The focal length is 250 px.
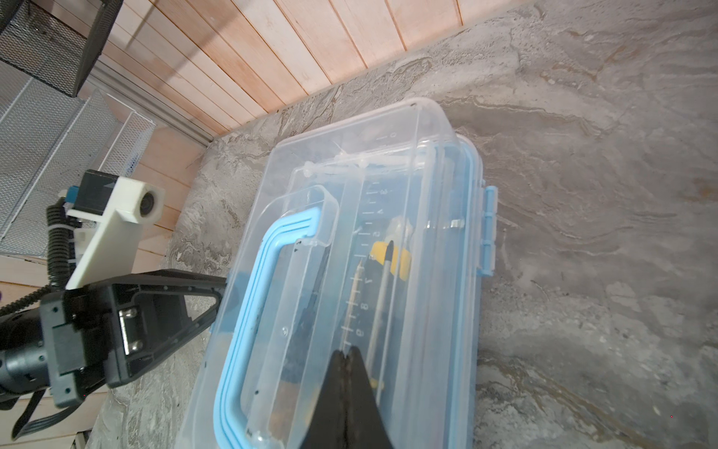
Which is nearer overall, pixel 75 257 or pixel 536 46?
pixel 75 257

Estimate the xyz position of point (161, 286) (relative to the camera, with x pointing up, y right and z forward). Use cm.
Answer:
(-4.5, -12.9, 18.0)

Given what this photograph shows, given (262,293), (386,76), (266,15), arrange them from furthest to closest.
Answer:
1. (266,15)
2. (386,76)
3. (262,293)

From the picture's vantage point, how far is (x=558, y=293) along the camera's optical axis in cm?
16.6

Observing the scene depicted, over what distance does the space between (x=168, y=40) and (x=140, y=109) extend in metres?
0.221

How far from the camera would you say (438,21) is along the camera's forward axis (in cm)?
33.1

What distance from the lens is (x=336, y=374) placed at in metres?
0.078

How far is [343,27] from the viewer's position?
1.224ft

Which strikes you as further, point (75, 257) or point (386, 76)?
point (386, 76)

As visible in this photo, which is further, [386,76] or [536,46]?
[386,76]

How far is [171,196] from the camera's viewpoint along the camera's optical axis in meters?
0.713

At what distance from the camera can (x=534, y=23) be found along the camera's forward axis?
0.797 feet

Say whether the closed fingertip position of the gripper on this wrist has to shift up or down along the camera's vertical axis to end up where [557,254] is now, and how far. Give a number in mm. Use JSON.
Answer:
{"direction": "up", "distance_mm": 28}

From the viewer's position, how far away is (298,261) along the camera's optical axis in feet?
0.451

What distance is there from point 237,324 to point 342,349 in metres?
0.085

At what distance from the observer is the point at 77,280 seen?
0.176 m

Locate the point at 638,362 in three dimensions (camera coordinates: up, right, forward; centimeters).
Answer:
(-7.3, 16.3, 13.8)

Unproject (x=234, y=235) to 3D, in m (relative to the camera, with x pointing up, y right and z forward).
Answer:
(-0.025, -0.190, 0.448)

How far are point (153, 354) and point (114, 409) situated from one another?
52.7 centimetres

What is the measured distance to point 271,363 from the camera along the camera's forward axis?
0.126 meters

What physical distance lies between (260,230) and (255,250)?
0.014 m

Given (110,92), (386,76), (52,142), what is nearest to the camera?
(386,76)

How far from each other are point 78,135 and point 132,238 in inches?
21.07

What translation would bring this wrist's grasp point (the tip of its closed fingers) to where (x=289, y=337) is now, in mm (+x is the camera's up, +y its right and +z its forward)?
(-3, -24, 29)

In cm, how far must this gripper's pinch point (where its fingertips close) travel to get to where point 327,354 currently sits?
2.0

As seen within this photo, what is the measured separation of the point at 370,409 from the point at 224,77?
621 millimetres

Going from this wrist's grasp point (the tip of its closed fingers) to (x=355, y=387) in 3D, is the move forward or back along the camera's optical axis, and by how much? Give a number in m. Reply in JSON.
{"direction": "back", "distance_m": 0.021}
